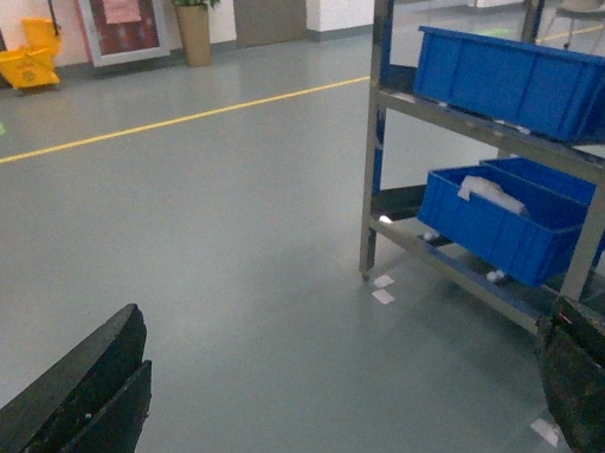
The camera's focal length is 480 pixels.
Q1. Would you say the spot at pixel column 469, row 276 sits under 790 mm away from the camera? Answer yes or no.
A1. no

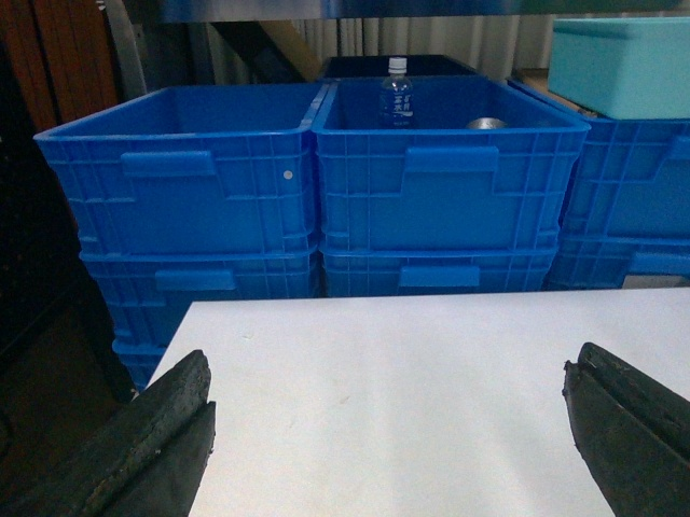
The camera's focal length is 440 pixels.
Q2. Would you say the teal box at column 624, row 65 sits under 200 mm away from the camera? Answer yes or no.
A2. no

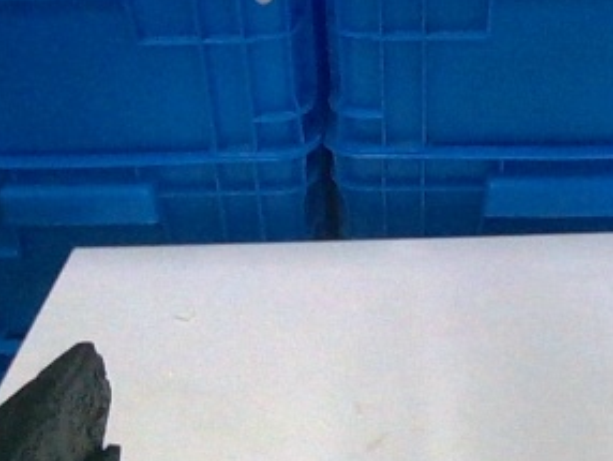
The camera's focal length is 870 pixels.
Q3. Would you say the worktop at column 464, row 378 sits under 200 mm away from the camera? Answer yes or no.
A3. no

